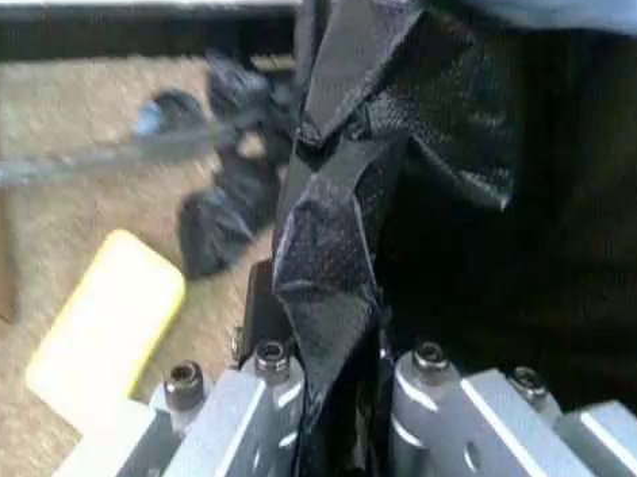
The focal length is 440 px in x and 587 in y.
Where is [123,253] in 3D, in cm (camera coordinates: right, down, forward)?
(-15.4, 0.9, 33.7)

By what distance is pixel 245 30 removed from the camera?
0.417 meters

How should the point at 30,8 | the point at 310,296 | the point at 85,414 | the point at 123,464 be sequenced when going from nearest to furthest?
the point at 123,464
the point at 310,296
the point at 85,414
the point at 30,8

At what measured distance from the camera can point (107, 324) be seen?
1.057 feet

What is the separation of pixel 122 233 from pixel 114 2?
0.528 feet

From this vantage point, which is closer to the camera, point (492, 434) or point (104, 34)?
point (492, 434)

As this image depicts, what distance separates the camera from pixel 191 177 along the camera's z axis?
39.8 cm

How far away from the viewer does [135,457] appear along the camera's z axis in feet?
0.231

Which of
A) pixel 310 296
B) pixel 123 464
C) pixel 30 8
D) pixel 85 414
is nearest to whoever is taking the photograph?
pixel 123 464

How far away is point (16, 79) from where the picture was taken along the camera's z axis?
15.62 inches

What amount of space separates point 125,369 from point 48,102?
0.217 metres

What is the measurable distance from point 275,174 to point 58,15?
0.716 ft

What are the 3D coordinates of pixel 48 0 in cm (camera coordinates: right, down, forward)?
(-23.5, -15.5, 36.7)

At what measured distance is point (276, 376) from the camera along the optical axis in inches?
3.57

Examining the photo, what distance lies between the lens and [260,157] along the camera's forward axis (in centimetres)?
41.3

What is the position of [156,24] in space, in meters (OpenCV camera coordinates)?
(-0.149, -0.147, 0.397)

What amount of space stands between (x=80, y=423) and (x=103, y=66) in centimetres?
25.4

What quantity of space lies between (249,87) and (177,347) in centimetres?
20.0

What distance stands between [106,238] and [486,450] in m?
0.364

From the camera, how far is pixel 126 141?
14.80 inches

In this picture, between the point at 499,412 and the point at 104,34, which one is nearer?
the point at 499,412

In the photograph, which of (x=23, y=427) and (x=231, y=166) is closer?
(x=23, y=427)

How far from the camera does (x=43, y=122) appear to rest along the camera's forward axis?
390mm
